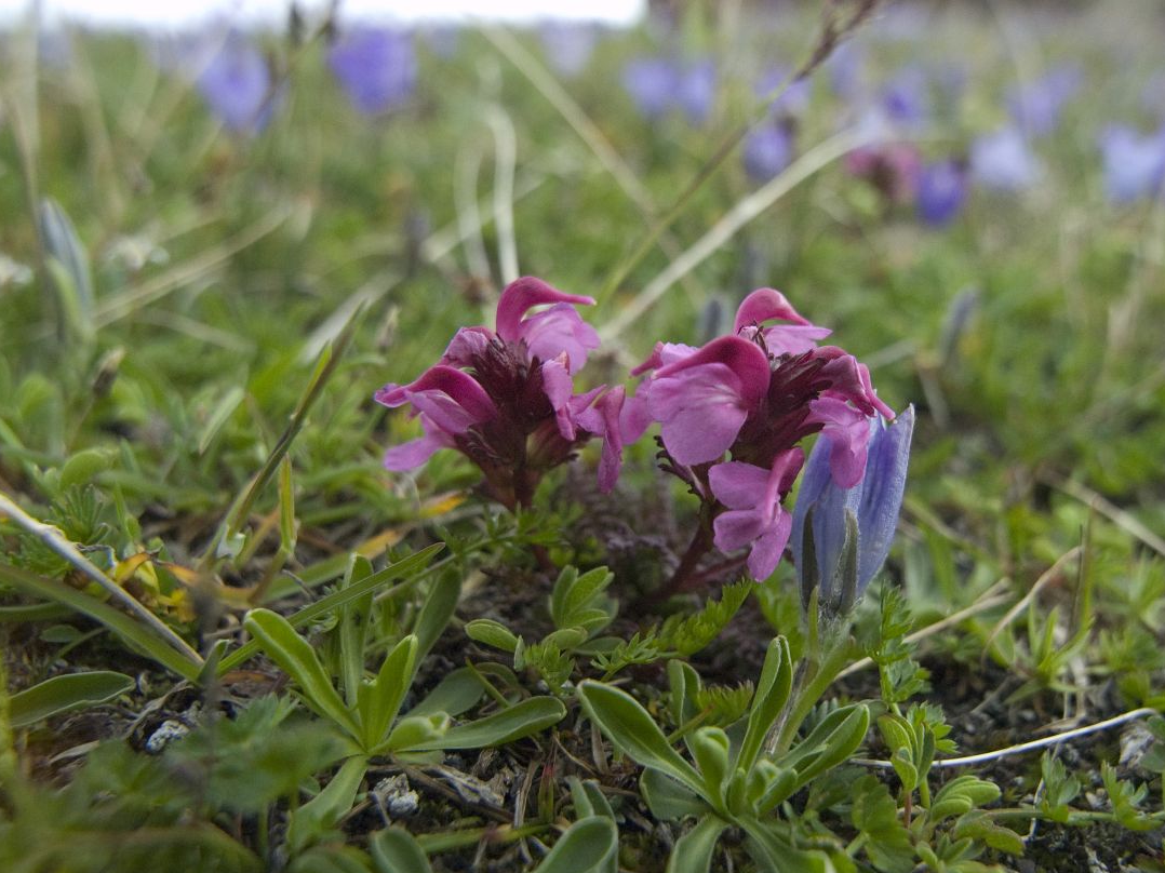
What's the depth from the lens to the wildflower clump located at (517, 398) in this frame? 0.193 metres
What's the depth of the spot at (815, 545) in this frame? 0.185 metres
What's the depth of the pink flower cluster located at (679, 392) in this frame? 0.176 metres
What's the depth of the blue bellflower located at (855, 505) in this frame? 0.185 metres
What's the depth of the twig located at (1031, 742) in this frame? 0.206 metres
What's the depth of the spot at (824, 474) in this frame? 0.182 metres
